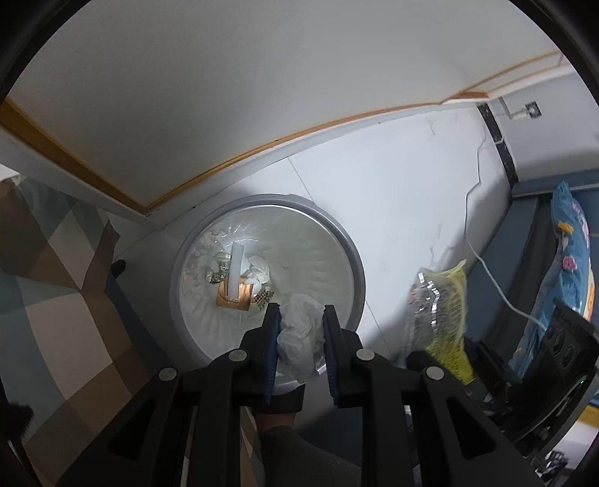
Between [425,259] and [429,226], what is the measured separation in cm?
9.9

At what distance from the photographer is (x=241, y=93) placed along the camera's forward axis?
156 mm

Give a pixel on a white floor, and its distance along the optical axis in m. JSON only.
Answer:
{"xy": [404, 210], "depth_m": 0.548}

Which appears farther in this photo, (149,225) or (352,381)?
(149,225)

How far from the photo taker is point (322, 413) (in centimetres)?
45.9

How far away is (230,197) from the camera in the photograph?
1.342 feet

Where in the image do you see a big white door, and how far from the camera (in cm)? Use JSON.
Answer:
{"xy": [239, 86], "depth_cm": 14.5}

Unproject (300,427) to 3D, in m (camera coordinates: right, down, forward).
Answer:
(0.005, 0.412, 0.440)

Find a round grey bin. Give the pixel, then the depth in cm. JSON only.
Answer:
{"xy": [352, 262], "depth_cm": 25.5}

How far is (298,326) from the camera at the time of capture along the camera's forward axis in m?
0.100

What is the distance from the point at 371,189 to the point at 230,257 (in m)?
0.358

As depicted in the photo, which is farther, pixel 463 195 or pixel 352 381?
pixel 463 195

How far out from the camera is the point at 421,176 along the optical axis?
57.4cm

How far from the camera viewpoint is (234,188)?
0.413 m

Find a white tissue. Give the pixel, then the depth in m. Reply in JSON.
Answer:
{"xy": [299, 337], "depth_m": 0.096}

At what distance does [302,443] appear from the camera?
0.262 meters

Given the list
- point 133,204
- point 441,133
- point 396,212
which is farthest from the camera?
point 441,133

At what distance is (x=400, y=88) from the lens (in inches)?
11.51

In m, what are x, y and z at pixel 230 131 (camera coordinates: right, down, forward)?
(-0.074, -0.136, 0.218)

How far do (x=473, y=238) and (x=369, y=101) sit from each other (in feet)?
2.123

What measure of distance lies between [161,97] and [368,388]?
0.188 m
